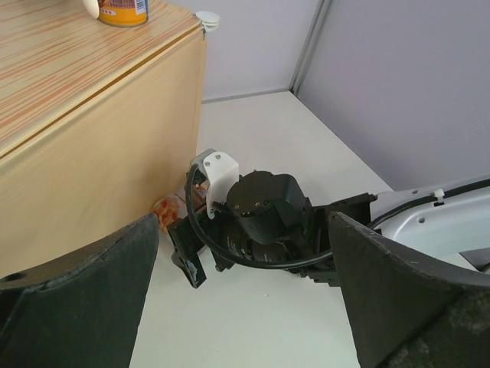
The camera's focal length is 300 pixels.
Q: Which direction and how far sideways to align the fingertips with the orange can?
[a] 14.8 cm to the right [b] 14.8 cm to the left
A: b
Q: The orange can: how far in front of the fingers, along the direction the hand points?
[a] 14.6 cm [b] 30.5 cm
A: b
